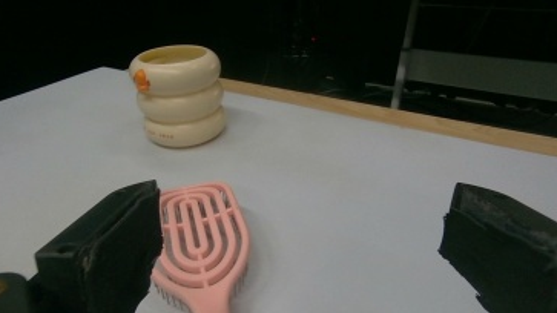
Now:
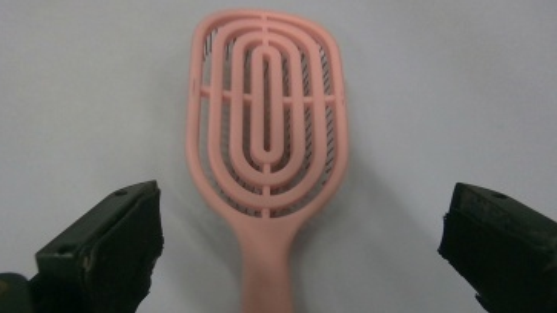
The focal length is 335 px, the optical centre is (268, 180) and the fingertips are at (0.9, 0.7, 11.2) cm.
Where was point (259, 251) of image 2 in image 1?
[207, 306]
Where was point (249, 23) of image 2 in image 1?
[175, 193]
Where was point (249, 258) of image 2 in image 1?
out of view
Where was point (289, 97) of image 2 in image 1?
[205, 218]
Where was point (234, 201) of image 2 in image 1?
[183, 283]
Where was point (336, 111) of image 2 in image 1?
[234, 213]
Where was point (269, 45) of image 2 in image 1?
[189, 199]
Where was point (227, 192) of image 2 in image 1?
[177, 279]
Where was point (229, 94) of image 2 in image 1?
[167, 226]
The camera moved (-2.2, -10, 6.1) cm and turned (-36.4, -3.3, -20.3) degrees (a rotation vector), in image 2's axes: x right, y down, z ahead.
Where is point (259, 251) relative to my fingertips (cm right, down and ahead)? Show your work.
Same point in image 1: (207, 306)
Lens distortion: small
With the camera's turn undone = (207, 306) rotated by (36.4, 3.3, 20.3) degrees = (227, 64)
Parallax in y = 64 - 251 = -187 px
Pixels from centre = 64 - 180 = -116 px
Depth = (focal length × move down - pixels from centre × move ahead) / parallax = (335 × (-10) - (-116) × 6.1) / (-187) = (-3350 - (-707.6)) / (-187) = -2642.4 / (-187) = 14.1 cm
Right of the camera = (x - centre x) × depth / focal length = (259 - 268) × 14.1 / 335 = -0.4 cm
Down from the camera = (y - centre y) × depth / focal length = (251 - 180) × 14.1 / 335 = 3.0 cm
From the fingertips = (right, down, depth) - fingertips = (-0.4, 3.0, 14.1) - (0.9, 0.7, 11.2) = (-1.3, 2.3, 2.9) cm
Would closing now pinch that exact spot? no
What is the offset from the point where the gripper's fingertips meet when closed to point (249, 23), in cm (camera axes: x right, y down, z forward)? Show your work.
Same point in image 1: (175, 193)
Lens distortion: small
With the camera's turn undone = (175, 193) rotated by (36.4, 3.3, 20.3) degrees = (222, -82)
Parallax in y = -82 - 23 = -105 px
Pixels from centre = -82 - 180 = -262 px
Depth = (focal length × move down - pixels from centre × move ahead) / parallax = (335 × (-10) - (-262) × 6.1) / (-105) = (-3350 - (-1598.2)) / (-105) = -1751.8 / (-105) = 16.7 cm
Right of the camera = (x - centre x) × depth / focal length = (249 - 268) × 16.7 / 335 = -0.9 cm
Down from the camera = (y - centre y) × depth / focal length = (23 - 180) × 16.7 / 335 = -7.8 cm
From the fingertips = (right, down, depth) - fingertips = (-0.9, -7.8, 16.7) - (0.9, 0.7, 11.2) = (-1.8, -8.5, 5.5) cm
Would closing now pinch that exact spot? no
